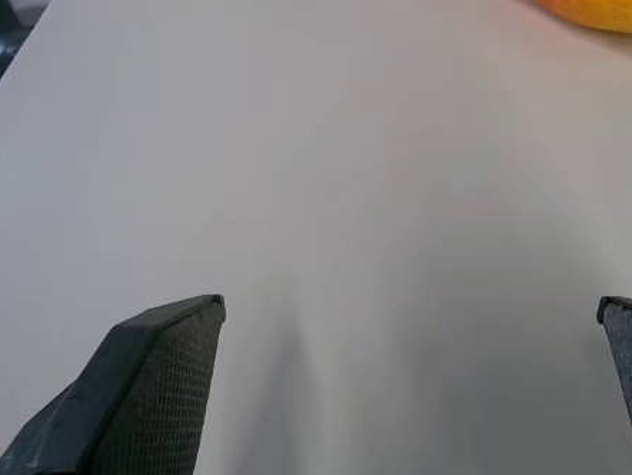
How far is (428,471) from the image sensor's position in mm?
110

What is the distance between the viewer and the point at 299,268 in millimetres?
149

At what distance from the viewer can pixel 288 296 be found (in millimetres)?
144

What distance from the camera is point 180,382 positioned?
0.08 meters

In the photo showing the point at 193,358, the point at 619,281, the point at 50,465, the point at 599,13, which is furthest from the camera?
the point at 599,13

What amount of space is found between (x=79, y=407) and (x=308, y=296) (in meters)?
0.08

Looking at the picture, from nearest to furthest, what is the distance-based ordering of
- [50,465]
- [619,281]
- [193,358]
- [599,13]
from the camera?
[50,465] → [193,358] → [619,281] → [599,13]

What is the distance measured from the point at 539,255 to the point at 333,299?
0.173 feet

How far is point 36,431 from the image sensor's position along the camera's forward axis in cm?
6.4

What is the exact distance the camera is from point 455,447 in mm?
111

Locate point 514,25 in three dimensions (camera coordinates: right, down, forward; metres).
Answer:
(0.073, -0.079, 0.207)

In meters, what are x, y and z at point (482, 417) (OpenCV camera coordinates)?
(0.035, 0.038, 0.114)

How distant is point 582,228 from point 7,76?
22.5cm

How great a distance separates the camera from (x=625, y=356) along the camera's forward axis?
89mm

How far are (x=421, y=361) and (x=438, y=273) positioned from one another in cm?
2.5

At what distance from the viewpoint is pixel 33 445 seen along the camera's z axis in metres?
0.06

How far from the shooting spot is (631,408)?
0.09 metres

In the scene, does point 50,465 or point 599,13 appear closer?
point 50,465

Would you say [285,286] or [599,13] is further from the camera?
[599,13]

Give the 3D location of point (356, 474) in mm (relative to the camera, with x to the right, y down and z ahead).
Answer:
(8, 49, 113)

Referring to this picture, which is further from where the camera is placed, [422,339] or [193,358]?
[422,339]

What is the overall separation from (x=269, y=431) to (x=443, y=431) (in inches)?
1.48
